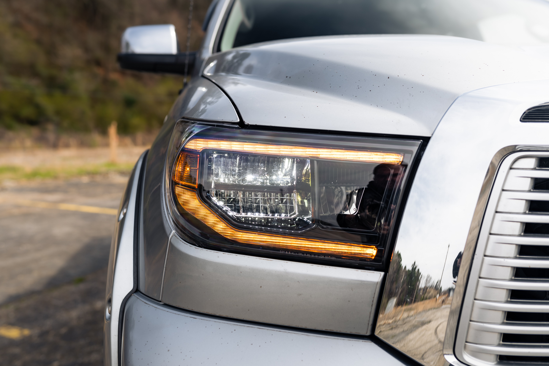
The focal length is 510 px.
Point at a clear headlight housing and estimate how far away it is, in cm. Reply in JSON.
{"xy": [286, 191], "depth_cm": 104.4}
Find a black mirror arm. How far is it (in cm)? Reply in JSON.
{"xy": [157, 62], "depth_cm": 203.4}
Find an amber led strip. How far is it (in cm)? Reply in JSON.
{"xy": [295, 151], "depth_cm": 104.3}
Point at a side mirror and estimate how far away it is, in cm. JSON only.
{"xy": [153, 50], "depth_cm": 190.2}
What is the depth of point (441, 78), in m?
1.054
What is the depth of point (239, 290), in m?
1.015
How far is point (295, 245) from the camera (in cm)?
103.8
